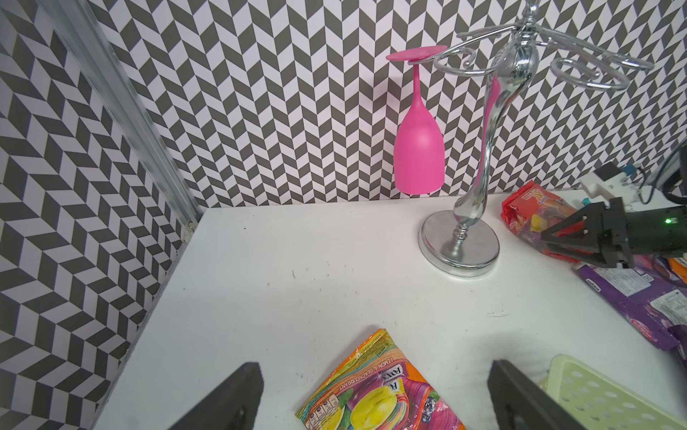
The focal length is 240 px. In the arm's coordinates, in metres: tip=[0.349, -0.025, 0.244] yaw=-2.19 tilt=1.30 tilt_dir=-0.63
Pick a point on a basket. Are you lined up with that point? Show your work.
Basket: at (592, 397)
Where the gripper would land, going straight down: below the picture
Error right in the picture: about 0.241 m
Error up in the picture: about 0.038 m
Picture right, in the arm's axes = (cos(yaw), sin(yaw)) = (cos(-2.19), sin(-2.19)) = (-0.580, -0.814)
Picture up, in the arm's axes = (-sin(yaw), cos(yaw)) = (0.814, -0.580)
Move = error right * picture right + error up * picture up = 0.241 * (-0.580, -0.814) + 0.038 * (0.814, -0.580) = (-0.109, -0.218) m
Goal = tip + move = (0.349, -0.025) + (-0.109, -0.218) = (0.240, -0.243) m
Length of the move = sqrt((-0.109)^2 + (-0.218)^2) = 0.244 m
Lined up (within 0.02 m)? 0.244 >= 0.02, so no
